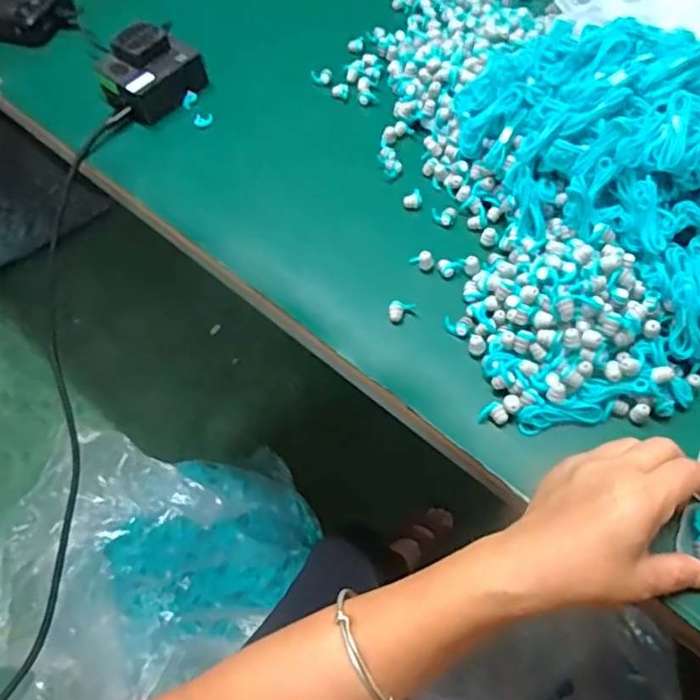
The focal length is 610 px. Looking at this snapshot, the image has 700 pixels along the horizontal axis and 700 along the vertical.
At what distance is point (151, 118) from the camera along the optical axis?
1.945 ft

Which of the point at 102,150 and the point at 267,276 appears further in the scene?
the point at 102,150

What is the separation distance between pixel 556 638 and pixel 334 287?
54.8 centimetres

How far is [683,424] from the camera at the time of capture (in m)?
0.457

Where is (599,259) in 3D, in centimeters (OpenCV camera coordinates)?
(16.2, -5.8, 39.3)

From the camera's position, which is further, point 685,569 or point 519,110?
point 519,110

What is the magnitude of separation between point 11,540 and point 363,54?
24.91 inches

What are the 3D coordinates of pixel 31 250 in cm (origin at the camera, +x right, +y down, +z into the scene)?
(-72.8, -22.5, 147.5)

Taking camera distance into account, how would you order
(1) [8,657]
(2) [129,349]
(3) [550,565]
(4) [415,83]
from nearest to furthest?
(3) [550,565], (4) [415,83], (1) [8,657], (2) [129,349]

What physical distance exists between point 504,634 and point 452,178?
0.570 meters

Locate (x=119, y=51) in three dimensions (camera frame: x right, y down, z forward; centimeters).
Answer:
(-20.8, -27.1, 59.1)

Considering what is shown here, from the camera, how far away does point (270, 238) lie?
1.699 feet

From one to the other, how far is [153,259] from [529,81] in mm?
1091

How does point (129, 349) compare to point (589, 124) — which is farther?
point (129, 349)

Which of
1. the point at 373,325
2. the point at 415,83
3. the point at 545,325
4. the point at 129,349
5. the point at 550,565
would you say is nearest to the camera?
the point at 550,565

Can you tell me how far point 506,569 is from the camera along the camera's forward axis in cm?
30.7

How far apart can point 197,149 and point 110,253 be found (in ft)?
3.124

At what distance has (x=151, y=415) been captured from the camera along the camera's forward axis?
1.258m

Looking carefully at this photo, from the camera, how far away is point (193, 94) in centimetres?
60.4

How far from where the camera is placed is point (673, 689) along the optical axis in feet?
2.490

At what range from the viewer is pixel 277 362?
127.3 centimetres

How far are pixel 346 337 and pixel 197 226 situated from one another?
17.4 cm

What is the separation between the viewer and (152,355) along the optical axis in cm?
133.6
